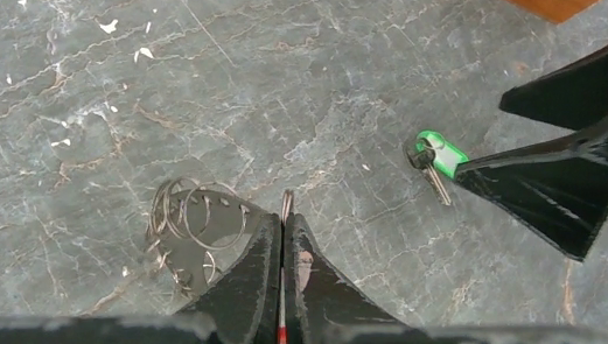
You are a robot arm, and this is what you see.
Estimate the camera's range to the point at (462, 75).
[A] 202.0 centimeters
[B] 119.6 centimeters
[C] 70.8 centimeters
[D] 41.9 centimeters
[D]
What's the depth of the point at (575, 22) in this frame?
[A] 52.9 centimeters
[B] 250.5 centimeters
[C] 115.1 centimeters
[A]
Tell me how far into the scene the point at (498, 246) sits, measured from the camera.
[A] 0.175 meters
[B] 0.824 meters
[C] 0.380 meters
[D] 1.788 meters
[C]
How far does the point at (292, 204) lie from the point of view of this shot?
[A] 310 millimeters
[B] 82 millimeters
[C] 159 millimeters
[A]
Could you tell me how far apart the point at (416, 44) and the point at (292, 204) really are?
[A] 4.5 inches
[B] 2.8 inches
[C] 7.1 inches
[C]
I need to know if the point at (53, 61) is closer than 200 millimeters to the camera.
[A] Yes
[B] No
[B]
